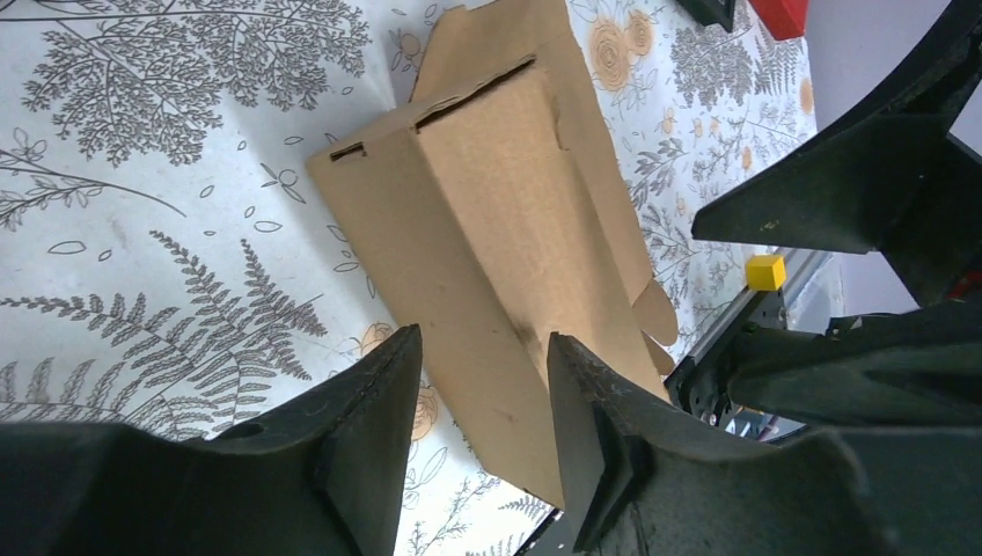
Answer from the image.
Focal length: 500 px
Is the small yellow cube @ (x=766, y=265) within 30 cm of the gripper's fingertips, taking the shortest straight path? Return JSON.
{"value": false}

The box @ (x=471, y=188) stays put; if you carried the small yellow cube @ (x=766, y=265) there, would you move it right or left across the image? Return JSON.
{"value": "left"}

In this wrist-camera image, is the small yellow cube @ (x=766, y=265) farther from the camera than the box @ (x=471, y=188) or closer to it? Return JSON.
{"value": "farther"}

